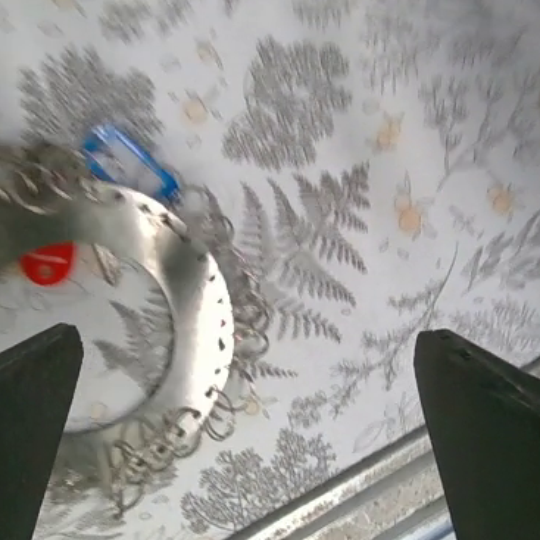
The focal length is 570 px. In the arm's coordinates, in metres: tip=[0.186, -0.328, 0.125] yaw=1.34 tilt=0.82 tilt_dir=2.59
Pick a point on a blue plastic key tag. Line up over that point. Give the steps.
Blue plastic key tag: pixel (119, 161)
Where the gripper would land: (167, 284)
Error right in the picture: about -0.020 m
Error up in the picture: about 0.055 m
Picture right, in the arm's axes = (cos(yaw), sin(yaw)) = (cos(1.34), sin(1.34)) = (0.229, 0.973)
Picture up, in the arm's axes = (-sin(yaw), cos(yaw)) = (-0.973, 0.229)
Move = error right * picture right + error up * picture up = -0.020 * (0.229, 0.973) + 0.055 * (-0.973, 0.229) = (-0.058, -0.007) m
Target = tip + move = (0.186, -0.328) + (-0.058, -0.007) = (0.128, -0.335) m
Distance to move = sqrt((-0.058)^2 + (-0.007)^2) = 0.058 m
Lined up before the move (within 0.02 m)? 0.058 >= 0.02, so no
